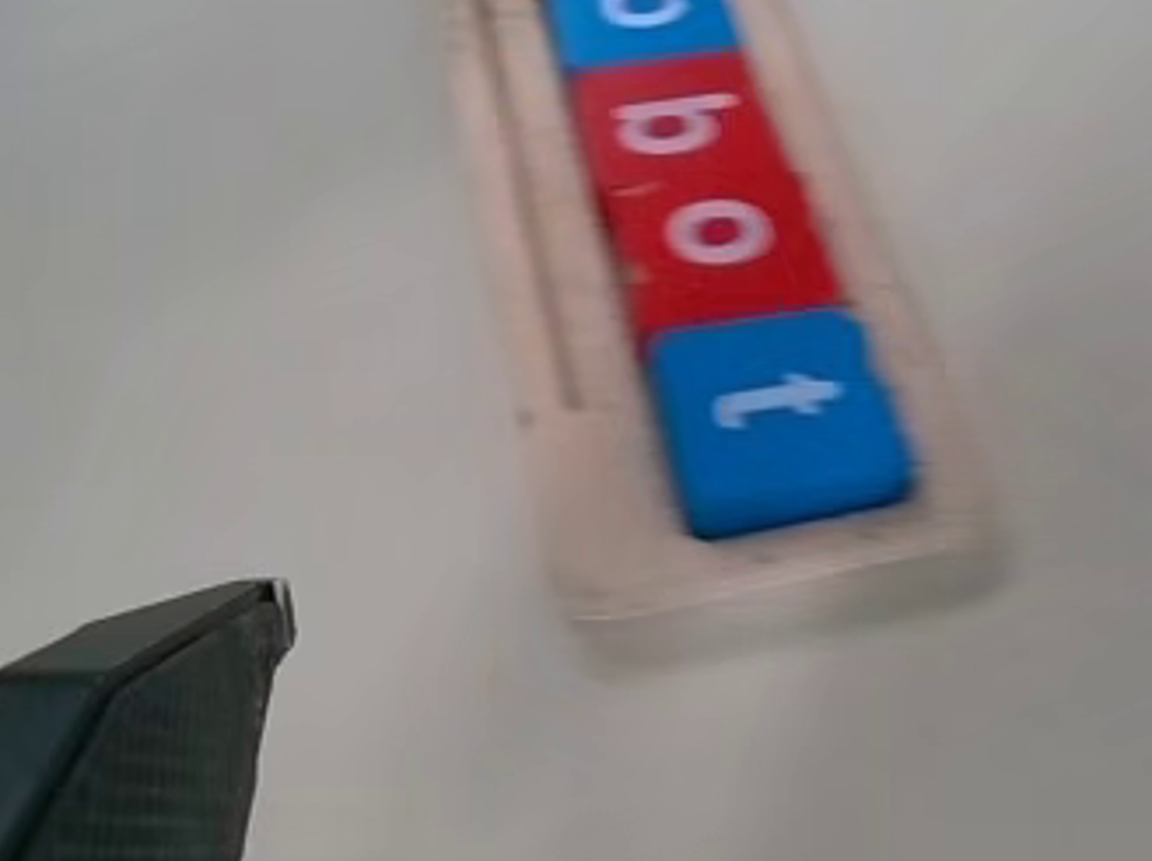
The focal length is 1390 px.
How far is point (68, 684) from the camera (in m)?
0.074
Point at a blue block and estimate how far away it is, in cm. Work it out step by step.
Pixel: (779, 421)
Endpoints: (666, 441), (886, 397)
Span in pixels = √((886 - 666)² + (441 - 397)²) = 224 px
Real span ≈ 3.2 cm
Depth = focal length × real span / span in pixels = 1390 × 3.2 / 224 = 19.9 cm
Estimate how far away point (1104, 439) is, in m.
0.200
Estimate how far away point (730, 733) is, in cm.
18.0
